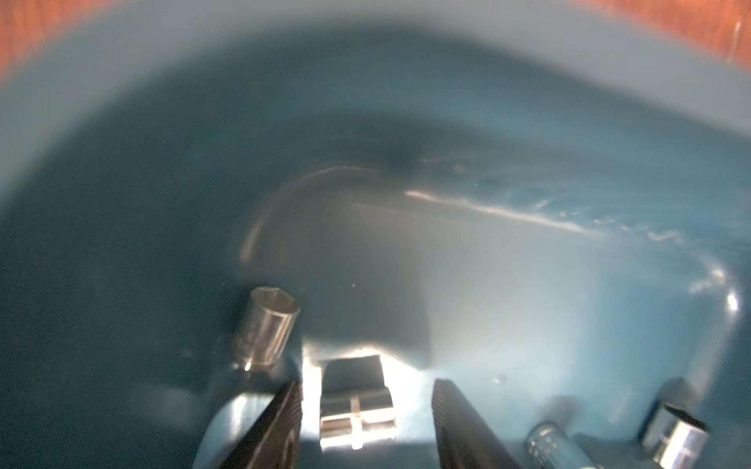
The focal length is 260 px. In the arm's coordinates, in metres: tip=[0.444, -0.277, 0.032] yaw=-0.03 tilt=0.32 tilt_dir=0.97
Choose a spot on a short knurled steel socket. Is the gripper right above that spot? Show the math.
Short knurled steel socket: pixel (357, 418)
Spot straight below the gripper: (367, 367)
Error right in the image ≈ -0.005 m
Error up in the image ≈ -0.011 m
Image right, in the arm's axes = (cos(yaw), sin(yaw)) = (cos(-0.03), sin(-0.03)) = (1.000, -0.030)
Image up, in the arm's axes = (-sin(yaw), cos(yaw)) = (0.030, 1.000)
Move = error right · image right + error up · image up = -0.005 · (1.000, -0.030) + (-0.011) · (0.030, 1.000) = (-0.005, -0.011) m
Target = tip + move = (0.444, -0.277) + (-0.005, -0.011) = (0.439, -0.288) m
Length of the move = √((-0.005)² + (-0.011)²) = 0.012 m
Lined up (within 0.02 m)? 0.012 < 0.02, so yes
